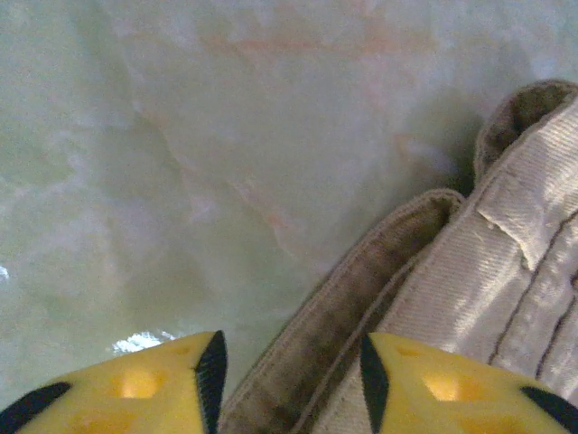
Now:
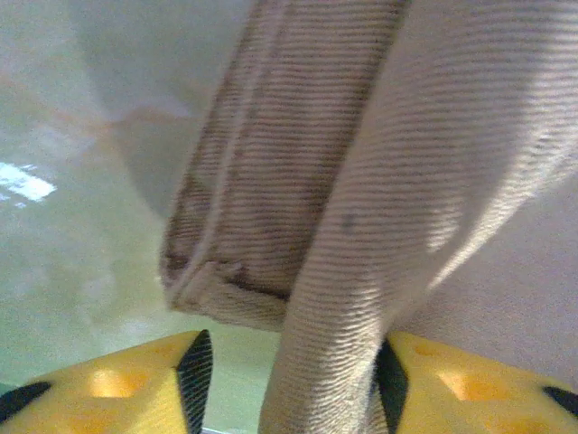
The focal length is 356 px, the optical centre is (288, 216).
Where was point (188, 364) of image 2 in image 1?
on the gripper
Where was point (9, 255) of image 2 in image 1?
out of view
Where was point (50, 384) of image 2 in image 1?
on the gripper
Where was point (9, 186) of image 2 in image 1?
out of view
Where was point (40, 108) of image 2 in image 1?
out of view
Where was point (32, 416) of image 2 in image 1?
on the gripper
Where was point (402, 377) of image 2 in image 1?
on the gripper
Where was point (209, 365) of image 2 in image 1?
on the gripper
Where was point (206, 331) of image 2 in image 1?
on the gripper
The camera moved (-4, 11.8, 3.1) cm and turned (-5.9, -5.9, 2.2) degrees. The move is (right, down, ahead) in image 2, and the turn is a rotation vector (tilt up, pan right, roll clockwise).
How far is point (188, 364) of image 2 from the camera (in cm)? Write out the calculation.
In image 1: it moves with the camera, so can't triangulate
Depth ≈ 7.6 cm
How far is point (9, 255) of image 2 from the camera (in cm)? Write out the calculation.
In image 1: out of view, so can't triangulate
Depth ≈ 8.4 cm
